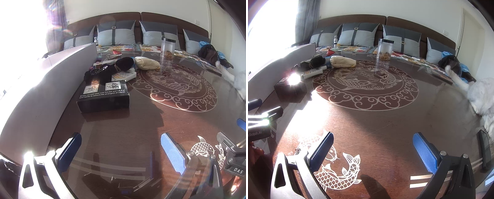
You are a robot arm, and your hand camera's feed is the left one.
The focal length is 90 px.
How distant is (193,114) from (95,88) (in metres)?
0.221

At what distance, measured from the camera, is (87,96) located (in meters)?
0.174

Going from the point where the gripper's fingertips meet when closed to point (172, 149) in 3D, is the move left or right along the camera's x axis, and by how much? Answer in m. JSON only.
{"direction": "right", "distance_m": 0.053}

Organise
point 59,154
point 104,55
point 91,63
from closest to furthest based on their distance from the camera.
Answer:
point 59,154
point 91,63
point 104,55

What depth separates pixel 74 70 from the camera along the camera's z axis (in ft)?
0.755

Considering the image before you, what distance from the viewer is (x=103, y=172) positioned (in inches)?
4.25

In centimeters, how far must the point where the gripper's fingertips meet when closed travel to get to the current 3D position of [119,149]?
3.2

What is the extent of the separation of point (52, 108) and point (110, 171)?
15.7 cm

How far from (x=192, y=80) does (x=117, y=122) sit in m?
0.311

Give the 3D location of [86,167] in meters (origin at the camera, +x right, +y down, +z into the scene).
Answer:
(-0.051, 0.092, 0.113)

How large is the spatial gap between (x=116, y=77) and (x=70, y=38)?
5.001ft

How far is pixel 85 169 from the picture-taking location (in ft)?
0.361

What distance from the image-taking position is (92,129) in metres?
0.161

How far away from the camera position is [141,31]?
102.4 cm

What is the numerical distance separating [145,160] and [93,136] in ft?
0.308

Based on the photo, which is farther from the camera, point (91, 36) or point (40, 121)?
point (91, 36)

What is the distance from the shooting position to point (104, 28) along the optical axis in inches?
39.31

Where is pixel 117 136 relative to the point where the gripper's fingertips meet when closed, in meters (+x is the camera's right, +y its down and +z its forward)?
(-0.004, 0.014, 0.020)

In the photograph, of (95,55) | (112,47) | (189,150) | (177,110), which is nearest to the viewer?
(189,150)

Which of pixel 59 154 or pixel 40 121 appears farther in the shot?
pixel 40 121

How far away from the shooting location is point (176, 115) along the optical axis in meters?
0.168

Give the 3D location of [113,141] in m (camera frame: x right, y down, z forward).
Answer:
(-0.012, 0.056, 0.144)

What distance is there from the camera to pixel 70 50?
14.27 inches

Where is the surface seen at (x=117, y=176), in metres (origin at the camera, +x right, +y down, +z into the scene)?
(-0.004, 0.096, 0.104)

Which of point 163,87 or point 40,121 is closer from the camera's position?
point 40,121

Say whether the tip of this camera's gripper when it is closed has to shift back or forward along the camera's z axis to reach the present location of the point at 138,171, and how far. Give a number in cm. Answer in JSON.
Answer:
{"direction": "back", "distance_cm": 2.4}

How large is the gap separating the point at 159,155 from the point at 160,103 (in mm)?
113
